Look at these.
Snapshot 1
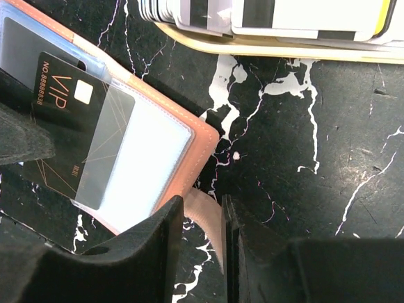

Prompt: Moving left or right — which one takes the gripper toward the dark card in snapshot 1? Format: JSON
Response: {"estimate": "left"}

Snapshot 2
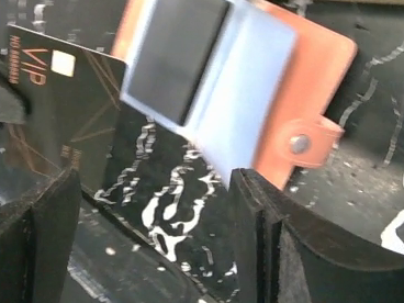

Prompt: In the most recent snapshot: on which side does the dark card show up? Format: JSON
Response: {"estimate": "left"}

